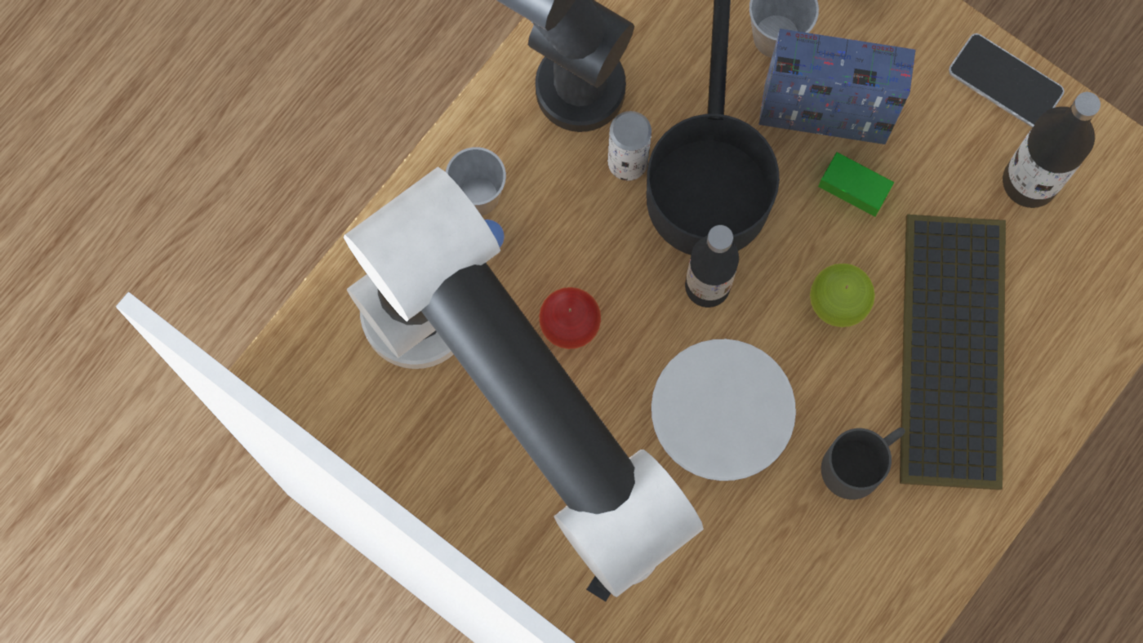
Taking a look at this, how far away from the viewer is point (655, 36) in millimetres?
2715

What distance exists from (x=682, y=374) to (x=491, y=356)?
58.2 cm

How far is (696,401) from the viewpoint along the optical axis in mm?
2593

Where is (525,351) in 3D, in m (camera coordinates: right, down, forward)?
(-0.047, 0.031, 2.057)

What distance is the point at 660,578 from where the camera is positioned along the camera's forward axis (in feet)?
8.345

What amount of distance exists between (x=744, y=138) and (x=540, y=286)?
1.084 ft

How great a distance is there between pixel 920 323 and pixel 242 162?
4.767 feet

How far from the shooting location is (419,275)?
6.572 ft

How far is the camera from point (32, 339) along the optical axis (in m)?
3.500

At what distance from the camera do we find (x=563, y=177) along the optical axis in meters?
2.668

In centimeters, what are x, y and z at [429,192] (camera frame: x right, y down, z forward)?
(-14.3, -12.9, 201.7)

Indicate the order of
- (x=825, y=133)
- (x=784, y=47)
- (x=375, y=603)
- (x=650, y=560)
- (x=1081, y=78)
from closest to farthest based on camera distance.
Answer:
(x=650, y=560) < (x=784, y=47) < (x=825, y=133) < (x=375, y=603) < (x=1081, y=78)

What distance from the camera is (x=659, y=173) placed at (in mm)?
2665

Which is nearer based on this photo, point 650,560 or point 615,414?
point 650,560

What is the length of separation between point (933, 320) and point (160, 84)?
1631 mm

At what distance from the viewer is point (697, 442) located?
2.579 meters

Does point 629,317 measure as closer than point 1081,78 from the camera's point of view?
Yes
